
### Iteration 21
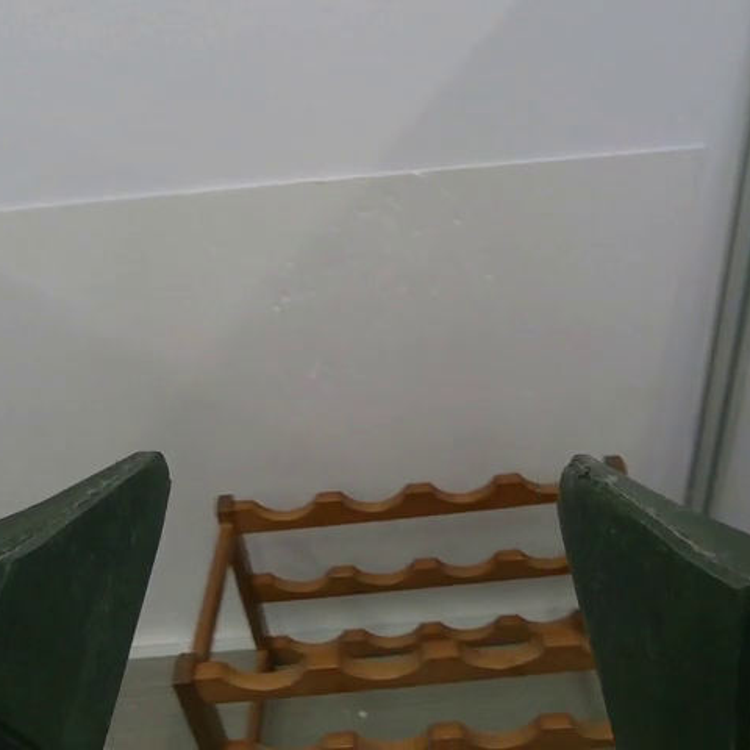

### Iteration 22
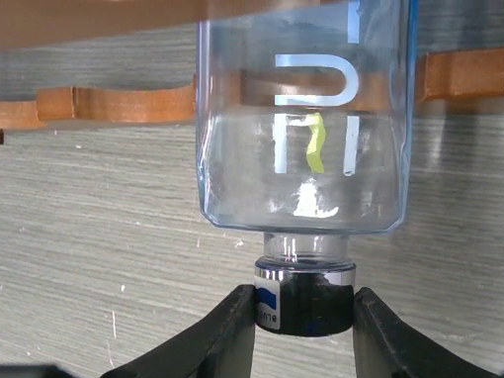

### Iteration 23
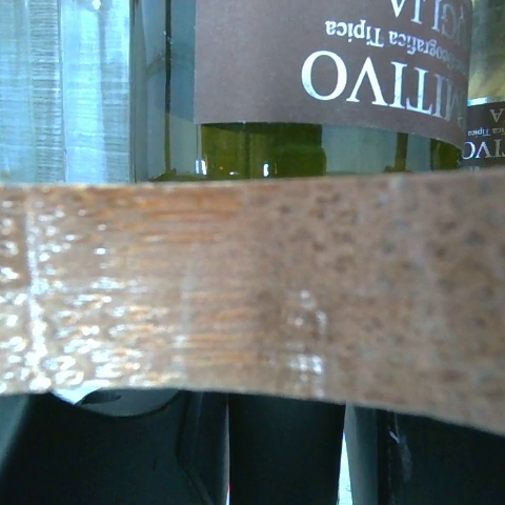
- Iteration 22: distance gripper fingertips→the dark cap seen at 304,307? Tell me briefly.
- The dark cap seen at 304,307 is 0.7 in away.
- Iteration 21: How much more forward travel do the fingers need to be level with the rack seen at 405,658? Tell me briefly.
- 3.8 in or so.
